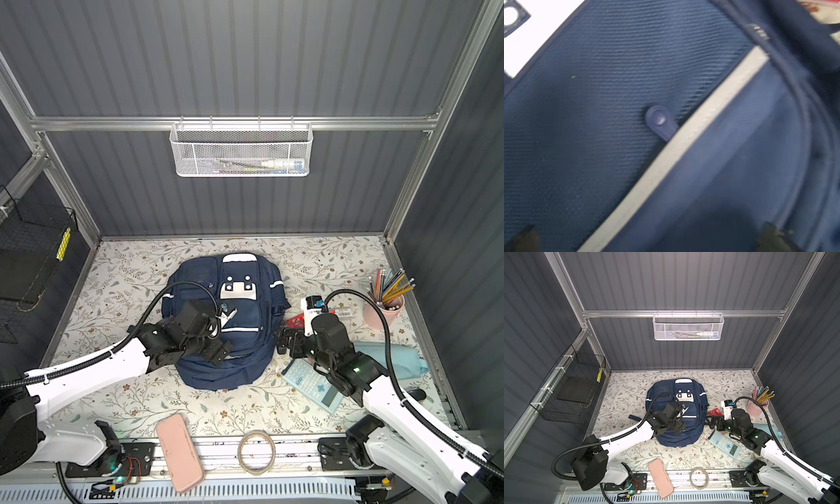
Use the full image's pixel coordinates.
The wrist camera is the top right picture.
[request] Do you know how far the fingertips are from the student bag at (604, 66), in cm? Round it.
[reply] 9 centimetres
